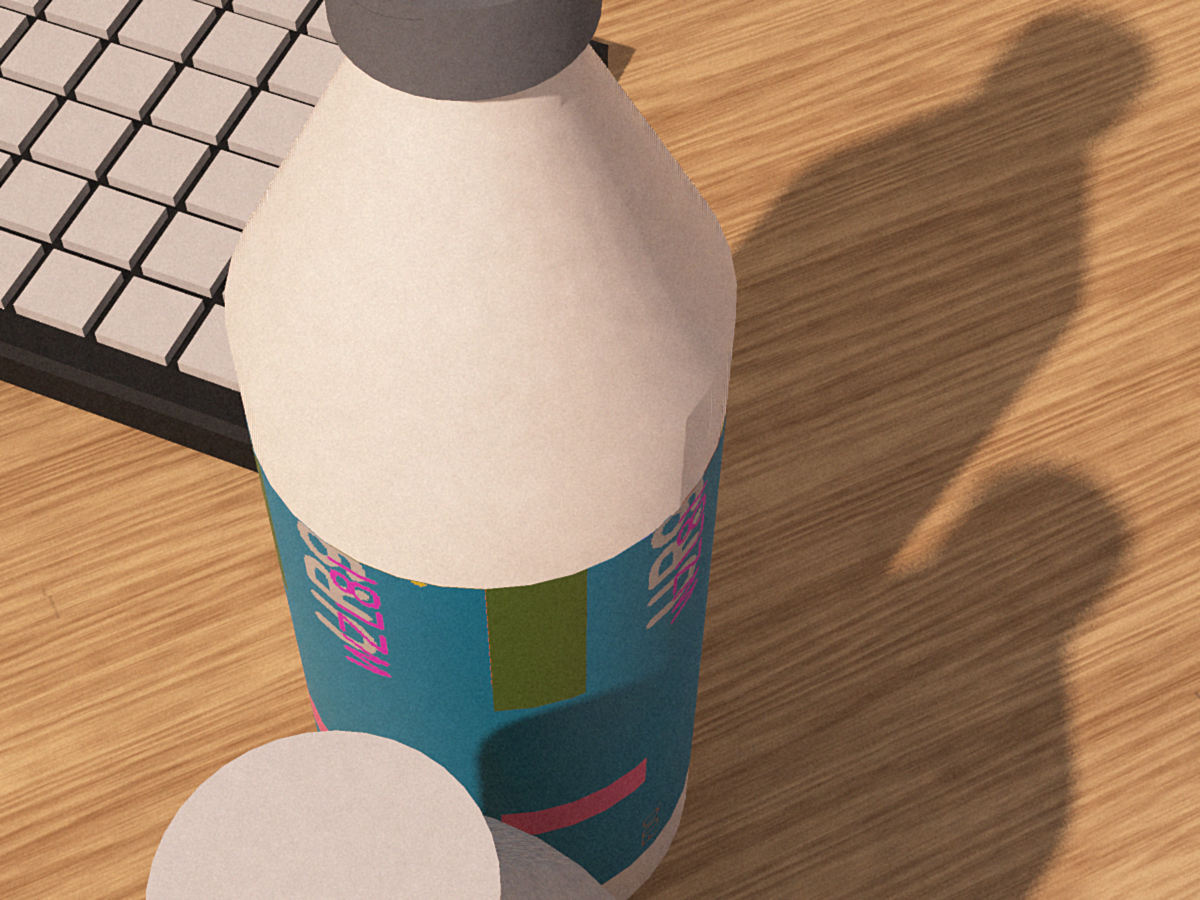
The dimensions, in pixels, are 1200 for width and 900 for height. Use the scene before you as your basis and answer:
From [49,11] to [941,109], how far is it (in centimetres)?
20.6

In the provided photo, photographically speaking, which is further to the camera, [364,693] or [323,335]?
[364,693]

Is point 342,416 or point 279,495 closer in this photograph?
point 342,416

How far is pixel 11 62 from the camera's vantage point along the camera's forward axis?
18.23 inches

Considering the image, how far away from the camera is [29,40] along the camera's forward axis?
0.467m

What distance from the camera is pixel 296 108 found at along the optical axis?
0.456 metres

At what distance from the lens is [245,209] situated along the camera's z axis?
1.442 feet

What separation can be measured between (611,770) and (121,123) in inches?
8.19

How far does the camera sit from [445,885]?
17.6cm

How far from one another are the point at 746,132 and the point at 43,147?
0.157 metres

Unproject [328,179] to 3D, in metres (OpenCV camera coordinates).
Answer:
(-0.031, -0.031, 0.237)

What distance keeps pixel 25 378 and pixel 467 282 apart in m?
0.220

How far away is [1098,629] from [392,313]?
0.212 m

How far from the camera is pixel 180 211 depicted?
443mm

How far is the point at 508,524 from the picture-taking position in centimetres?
25.3

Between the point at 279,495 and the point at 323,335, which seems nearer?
the point at 323,335

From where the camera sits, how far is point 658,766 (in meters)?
0.336

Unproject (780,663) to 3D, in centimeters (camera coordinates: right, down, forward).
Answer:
(3.5, 4.1, 39.9)

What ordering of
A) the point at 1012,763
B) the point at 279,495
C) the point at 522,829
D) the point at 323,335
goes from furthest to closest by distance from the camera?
the point at 1012,763
the point at 522,829
the point at 279,495
the point at 323,335

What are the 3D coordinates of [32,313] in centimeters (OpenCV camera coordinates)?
(-11.6, -2.8, 42.5)

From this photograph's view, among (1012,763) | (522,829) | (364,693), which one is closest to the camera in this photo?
(364,693)

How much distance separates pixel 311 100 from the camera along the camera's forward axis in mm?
460
